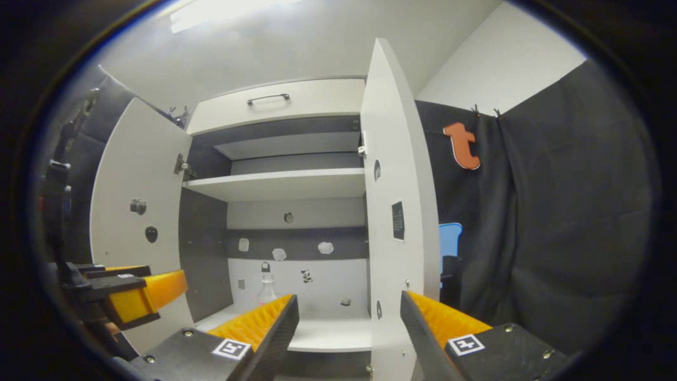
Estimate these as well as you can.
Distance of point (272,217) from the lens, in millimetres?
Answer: roughly 722 millimetres
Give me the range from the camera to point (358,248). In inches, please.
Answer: roughly 27.9 inches
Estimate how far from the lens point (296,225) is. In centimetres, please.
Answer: roughly 72.7 centimetres
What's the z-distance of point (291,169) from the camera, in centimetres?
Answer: roughly 72.7 centimetres
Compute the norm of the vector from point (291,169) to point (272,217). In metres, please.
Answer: roughly 0.208 metres
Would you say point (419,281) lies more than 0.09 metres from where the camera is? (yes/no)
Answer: yes
